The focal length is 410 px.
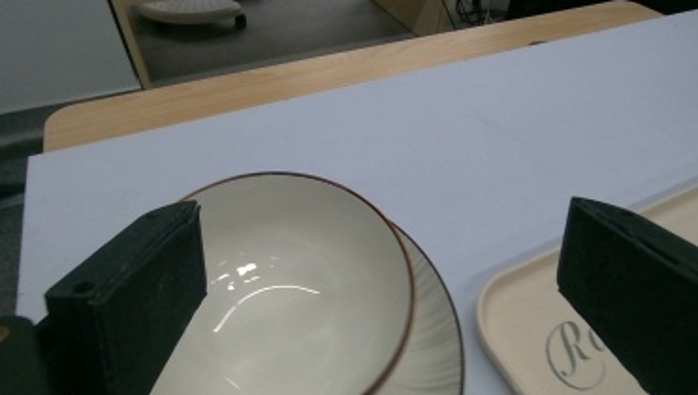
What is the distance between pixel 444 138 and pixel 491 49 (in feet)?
0.721

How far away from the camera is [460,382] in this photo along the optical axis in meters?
0.187

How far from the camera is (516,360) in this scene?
214 millimetres

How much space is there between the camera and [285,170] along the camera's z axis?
30.1 cm

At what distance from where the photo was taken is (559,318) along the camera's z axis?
0.231 m

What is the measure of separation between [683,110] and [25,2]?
52.20 inches

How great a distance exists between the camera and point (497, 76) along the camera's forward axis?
1.347 feet

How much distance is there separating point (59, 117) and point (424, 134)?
1.071ft

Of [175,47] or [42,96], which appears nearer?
[42,96]

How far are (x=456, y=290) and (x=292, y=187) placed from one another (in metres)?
0.118

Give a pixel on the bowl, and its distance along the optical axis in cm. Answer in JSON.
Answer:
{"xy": [298, 288], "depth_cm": 23.0}

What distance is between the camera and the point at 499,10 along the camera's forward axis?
1874 millimetres

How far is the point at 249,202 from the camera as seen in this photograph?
197mm

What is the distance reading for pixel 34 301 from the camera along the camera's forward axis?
21.9cm

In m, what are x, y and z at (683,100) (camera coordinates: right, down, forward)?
(0.325, -0.094, 0.400)

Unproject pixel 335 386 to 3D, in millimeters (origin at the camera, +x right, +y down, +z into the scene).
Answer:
(-6, 89, 192)

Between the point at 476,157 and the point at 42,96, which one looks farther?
the point at 42,96
